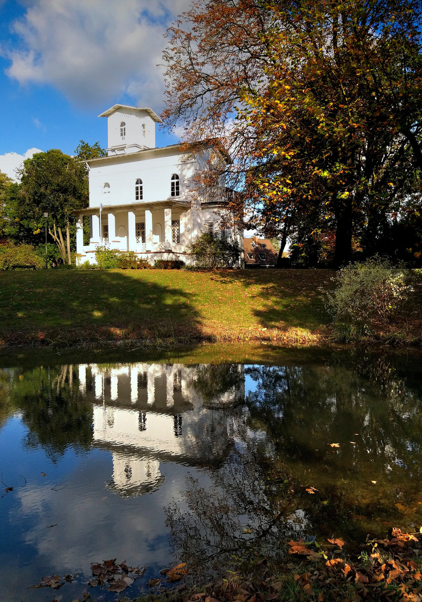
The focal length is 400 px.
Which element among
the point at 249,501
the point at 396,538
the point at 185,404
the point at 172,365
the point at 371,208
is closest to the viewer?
the point at 396,538

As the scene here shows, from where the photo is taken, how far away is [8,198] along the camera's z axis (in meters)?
48.1

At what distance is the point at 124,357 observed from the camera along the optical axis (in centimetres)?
1118

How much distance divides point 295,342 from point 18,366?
8.46m

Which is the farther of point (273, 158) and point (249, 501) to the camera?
point (273, 158)

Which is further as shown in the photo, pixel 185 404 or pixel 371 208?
pixel 371 208

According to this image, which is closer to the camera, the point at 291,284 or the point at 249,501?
the point at 249,501

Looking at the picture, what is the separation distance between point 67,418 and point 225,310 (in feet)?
35.9

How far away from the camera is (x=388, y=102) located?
1238cm

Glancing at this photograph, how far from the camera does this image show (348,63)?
12391 millimetres

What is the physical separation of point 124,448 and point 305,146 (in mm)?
12423

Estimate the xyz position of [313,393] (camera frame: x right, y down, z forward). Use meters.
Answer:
(1.90, 1.71, 7.33)

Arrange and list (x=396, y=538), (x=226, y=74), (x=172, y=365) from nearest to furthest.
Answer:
(x=396, y=538) → (x=172, y=365) → (x=226, y=74)

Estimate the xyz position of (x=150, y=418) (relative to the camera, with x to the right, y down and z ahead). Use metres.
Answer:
(-0.93, 1.83, 6.17)

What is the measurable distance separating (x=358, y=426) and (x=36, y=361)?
27.0 feet

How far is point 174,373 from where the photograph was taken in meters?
9.23

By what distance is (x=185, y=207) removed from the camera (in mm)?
32562

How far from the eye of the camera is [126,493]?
3889 millimetres

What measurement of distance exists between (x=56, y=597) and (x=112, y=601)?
1.22 feet

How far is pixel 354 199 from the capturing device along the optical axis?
15.2m

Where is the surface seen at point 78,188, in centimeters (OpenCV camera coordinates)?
(-1388, -1184, 4162)

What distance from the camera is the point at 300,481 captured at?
410 cm

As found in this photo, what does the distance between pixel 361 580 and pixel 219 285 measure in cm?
1805
